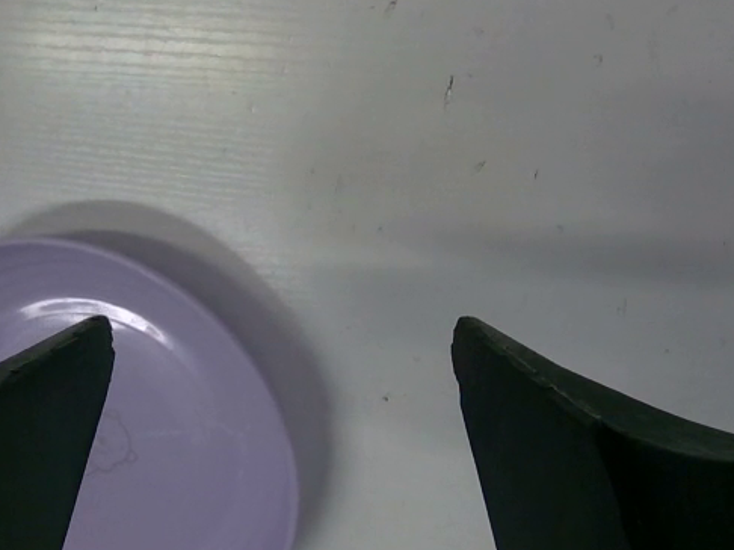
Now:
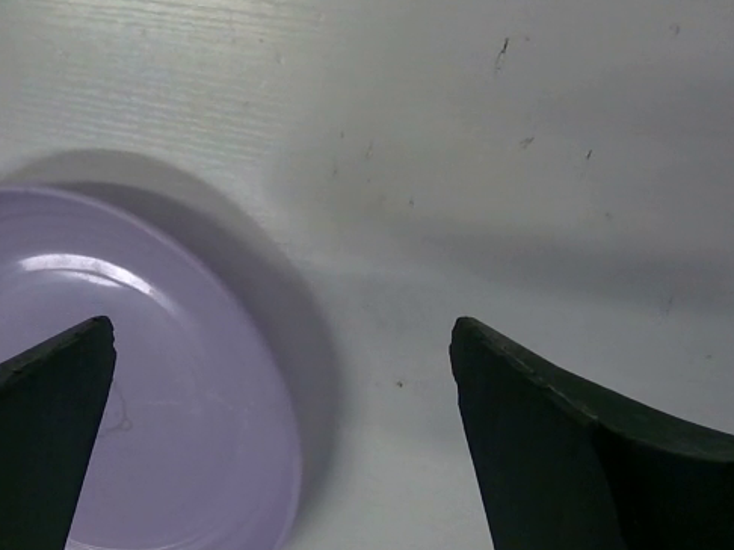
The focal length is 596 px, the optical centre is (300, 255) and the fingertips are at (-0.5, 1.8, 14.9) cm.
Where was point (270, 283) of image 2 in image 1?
[258, 312]
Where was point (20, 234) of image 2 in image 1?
[24, 284]
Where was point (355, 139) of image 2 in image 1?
[324, 175]
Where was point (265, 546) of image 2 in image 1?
out of view
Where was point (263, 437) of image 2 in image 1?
[261, 459]
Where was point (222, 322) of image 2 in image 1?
[216, 352]
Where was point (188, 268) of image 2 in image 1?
[180, 303]
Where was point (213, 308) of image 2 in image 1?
[206, 340]
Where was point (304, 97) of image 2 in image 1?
[275, 140]
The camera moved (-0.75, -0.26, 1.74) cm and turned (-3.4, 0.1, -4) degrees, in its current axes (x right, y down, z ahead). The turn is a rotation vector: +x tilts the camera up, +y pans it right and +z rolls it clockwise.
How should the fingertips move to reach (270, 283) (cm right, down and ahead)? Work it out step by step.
In image 1: (258, 312)
Lens distortion: small
Corrected for the turn = (258, 312) rotated by (3.4, -0.1, 4) degrees = (254, 273)
Disparity in x = 254 - 270 = -16 px
Pixels from centre = 254 - 300 = -46 px
Depth = (focal length * move right - pixels from centre * move ahead) / disparity = (596 * (-0.75) - (-46) * 1.74) / (-16) = (-447 - (-80.04)) / (-16) = -366.96 / (-16) = 22.9 cm
Right of the camera = (x - centre x) * depth / focal length = (270 - 300) * 22.9 / 596 = -1.2 cm
Down from the camera = (y - centre y) * depth / focal length = (283 - 255) * 22.9 / 596 = 1.1 cm
Offset = (right, down, depth) - fingertips = (-1.2, 1.1, 22.9) - (-0.5, 1.8, 14.9) = (-0.7, -0.7, 8.0) cm
Is that point where the fingertips would close? no
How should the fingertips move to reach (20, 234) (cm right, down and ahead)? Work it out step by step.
In image 1: (24, 284)
Lens distortion: small
Corrected for the turn = (24, 284) rotated by (3.4, -0.1, 4) degrees = (23, 229)
Disparity in y = 229 - 234 = -5 px, too small to triangulate
Depth by eye: about 22.4 cm
Right of the camera = (x - centre x) * depth / focal length = (20 - 300) * 22.4 / 596 = -10.5 cm
Down from the camera = (y - centre y) * depth / focal length = (234 - 255) * 22.4 / 596 = -0.8 cm
Offset = (right, down, depth) - fingertips = (-10.5, -0.8, 22.4) - (-0.5, 1.8, 14.9) = (-10.0, -2.6, 7.5) cm
Is that point where the fingertips would close? no
